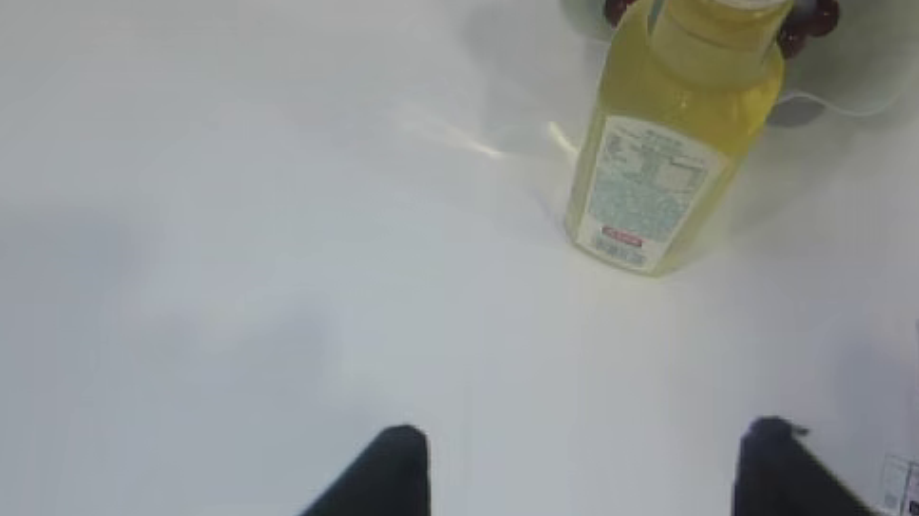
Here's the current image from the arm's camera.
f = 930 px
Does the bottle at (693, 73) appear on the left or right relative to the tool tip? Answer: Right.
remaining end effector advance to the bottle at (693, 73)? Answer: Around 7.9 in.
